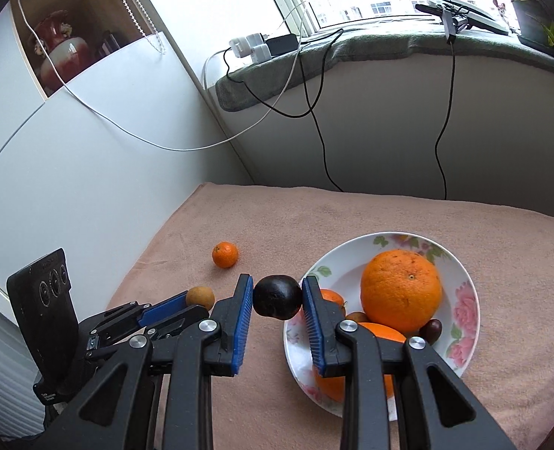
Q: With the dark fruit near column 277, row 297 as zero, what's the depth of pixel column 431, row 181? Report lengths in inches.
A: 9.6
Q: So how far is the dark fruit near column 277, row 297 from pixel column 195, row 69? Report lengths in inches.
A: 22.2
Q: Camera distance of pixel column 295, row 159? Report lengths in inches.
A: 19.9
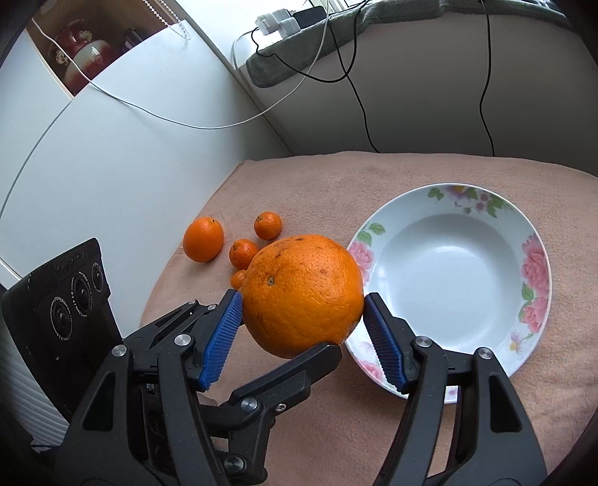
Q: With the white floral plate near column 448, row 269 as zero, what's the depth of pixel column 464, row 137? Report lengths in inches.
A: 5.3
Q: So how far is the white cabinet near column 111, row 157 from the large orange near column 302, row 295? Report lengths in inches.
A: 16.7
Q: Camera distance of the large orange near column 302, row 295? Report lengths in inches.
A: 4.0
